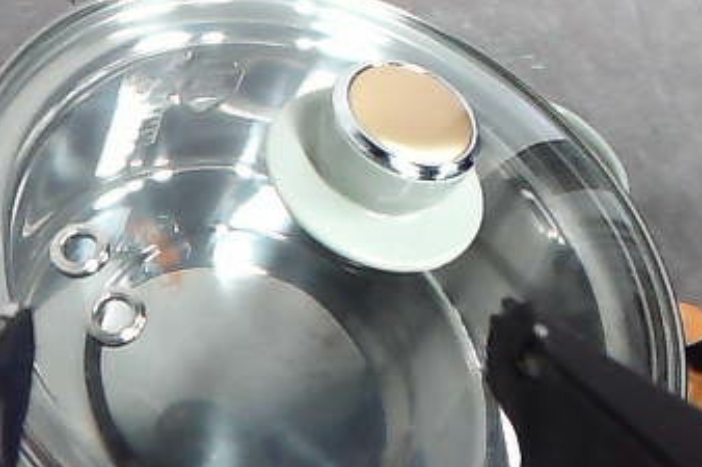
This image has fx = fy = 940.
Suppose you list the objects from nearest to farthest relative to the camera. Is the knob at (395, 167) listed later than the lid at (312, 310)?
No
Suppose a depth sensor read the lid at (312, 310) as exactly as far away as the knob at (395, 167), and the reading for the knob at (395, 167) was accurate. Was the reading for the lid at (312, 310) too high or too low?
Too low
